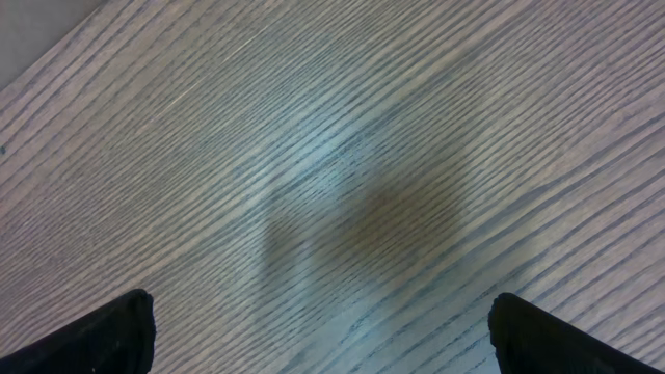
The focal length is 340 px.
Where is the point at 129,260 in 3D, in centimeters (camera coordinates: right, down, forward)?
(-12.8, 4.8, 21.3)

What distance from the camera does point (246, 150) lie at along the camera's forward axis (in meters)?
0.204

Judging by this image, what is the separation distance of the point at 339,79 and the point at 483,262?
0.133 m

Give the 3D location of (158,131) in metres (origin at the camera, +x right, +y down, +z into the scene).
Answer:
(-0.107, -0.034, 0.211)

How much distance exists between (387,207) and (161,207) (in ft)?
0.457

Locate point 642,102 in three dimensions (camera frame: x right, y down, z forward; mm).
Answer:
(169, -45, 180)

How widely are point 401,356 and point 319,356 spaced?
4.8 cm

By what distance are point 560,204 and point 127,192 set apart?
0.258 meters

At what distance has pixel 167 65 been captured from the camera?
210 millimetres

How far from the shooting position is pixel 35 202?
221mm

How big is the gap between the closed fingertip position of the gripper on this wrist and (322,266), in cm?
10.6

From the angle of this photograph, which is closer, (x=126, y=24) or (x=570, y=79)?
(x=570, y=79)

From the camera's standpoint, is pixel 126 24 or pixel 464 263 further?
pixel 126 24

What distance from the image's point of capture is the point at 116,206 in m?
0.214

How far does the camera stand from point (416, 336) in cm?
19.4

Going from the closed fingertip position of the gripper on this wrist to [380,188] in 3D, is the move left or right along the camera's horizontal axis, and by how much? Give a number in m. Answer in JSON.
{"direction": "right", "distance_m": 0.030}

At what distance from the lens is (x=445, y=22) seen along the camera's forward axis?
0.191 meters

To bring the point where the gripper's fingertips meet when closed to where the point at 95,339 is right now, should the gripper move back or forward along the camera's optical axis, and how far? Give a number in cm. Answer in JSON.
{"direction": "back", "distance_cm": 2.7}

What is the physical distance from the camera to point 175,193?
210 millimetres

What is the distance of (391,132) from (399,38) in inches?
2.14

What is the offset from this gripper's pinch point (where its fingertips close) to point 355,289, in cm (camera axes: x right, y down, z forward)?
(1.6, 2.6, 10.3)

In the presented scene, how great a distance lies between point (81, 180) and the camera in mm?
217

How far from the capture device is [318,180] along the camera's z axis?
0.654 feet

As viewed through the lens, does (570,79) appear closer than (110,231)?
Yes

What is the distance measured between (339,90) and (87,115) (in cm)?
16.4
